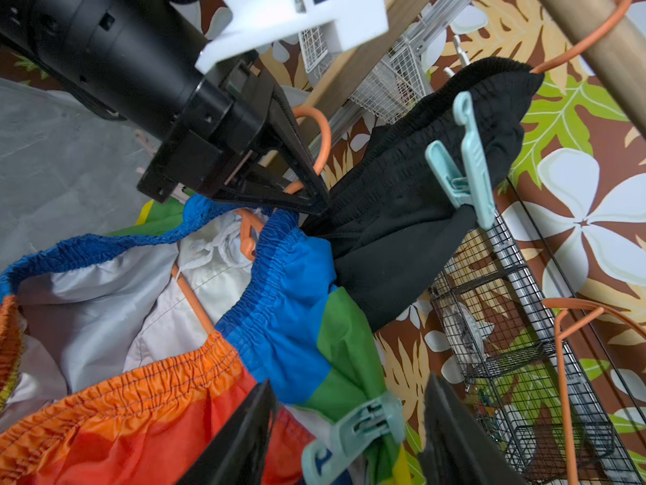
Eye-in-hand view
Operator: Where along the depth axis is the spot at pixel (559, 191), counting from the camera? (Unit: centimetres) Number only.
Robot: 41.4
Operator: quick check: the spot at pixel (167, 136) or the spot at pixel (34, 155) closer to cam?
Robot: spot at pixel (167, 136)
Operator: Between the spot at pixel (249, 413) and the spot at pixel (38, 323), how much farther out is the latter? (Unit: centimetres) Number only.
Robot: 14.0
